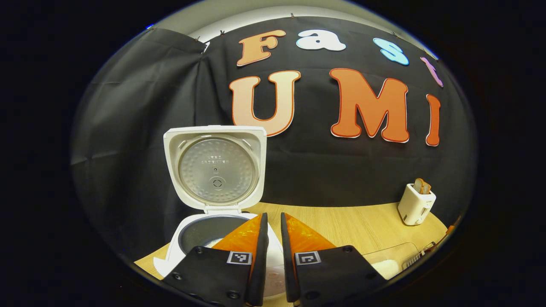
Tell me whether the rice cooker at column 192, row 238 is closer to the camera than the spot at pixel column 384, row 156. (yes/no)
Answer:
yes
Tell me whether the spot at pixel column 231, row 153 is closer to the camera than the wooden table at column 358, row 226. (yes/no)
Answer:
yes
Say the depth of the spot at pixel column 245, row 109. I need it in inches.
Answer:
22.7
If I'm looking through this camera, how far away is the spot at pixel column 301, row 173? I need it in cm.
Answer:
55.8
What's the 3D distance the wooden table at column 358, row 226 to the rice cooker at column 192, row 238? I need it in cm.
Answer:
59.9
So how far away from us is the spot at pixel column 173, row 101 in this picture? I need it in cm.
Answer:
57.8
